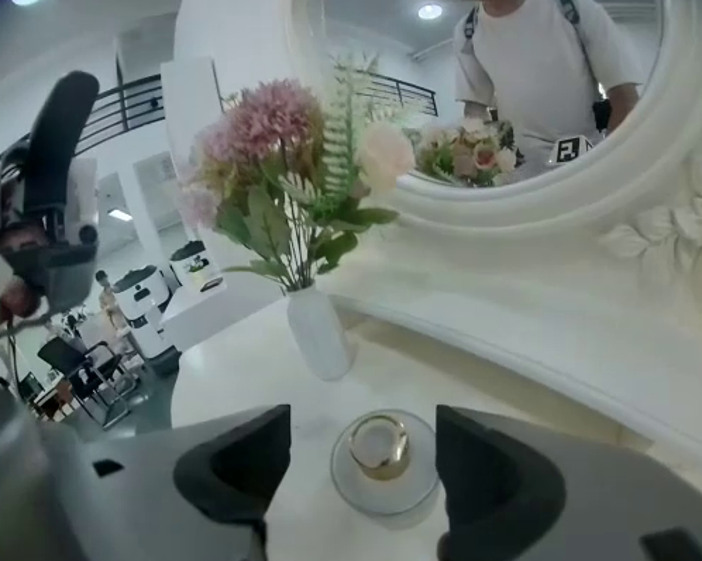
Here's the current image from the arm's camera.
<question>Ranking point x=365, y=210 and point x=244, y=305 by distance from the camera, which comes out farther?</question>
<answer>point x=244, y=305</answer>
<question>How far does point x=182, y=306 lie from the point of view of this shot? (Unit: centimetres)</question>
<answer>approx. 87 cm</answer>
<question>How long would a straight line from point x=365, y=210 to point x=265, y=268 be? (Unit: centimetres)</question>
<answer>approx. 11 cm</answer>
